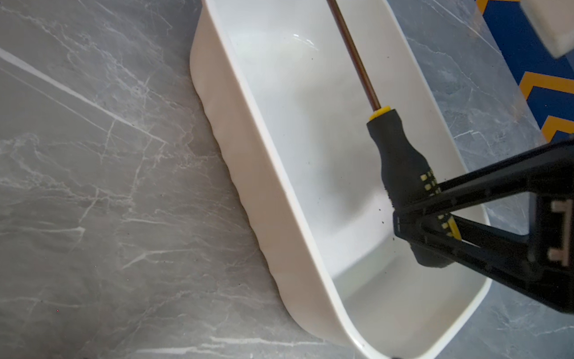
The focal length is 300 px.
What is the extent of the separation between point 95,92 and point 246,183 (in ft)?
0.35

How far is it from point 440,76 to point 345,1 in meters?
0.22

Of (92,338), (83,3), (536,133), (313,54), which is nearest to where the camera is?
(92,338)

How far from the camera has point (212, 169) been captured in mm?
200

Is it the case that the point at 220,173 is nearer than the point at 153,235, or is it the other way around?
the point at 153,235

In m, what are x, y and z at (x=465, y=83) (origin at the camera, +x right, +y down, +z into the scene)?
(0.241, -0.121, 0.466)

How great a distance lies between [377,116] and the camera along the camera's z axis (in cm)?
20.2

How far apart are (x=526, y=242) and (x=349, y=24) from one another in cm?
20.1

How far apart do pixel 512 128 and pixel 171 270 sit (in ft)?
1.78

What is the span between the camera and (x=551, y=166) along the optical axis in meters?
0.15

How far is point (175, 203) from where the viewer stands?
7.02 inches

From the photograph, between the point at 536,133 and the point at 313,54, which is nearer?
the point at 313,54

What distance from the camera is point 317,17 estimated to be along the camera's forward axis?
27.5cm

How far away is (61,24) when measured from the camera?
17.5cm

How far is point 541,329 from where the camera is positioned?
37.1 centimetres

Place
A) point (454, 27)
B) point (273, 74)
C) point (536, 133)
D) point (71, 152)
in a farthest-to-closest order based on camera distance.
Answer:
1. point (536, 133)
2. point (454, 27)
3. point (273, 74)
4. point (71, 152)

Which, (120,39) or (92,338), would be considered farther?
(120,39)

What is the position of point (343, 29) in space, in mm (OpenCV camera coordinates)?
(37, -96, 224)

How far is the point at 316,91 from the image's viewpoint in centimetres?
28.2

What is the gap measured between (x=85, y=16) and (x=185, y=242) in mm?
151

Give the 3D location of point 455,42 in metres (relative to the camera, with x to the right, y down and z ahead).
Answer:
(0.238, -0.181, 0.491)

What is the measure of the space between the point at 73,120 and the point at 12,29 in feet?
0.19

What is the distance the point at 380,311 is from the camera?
21.5cm
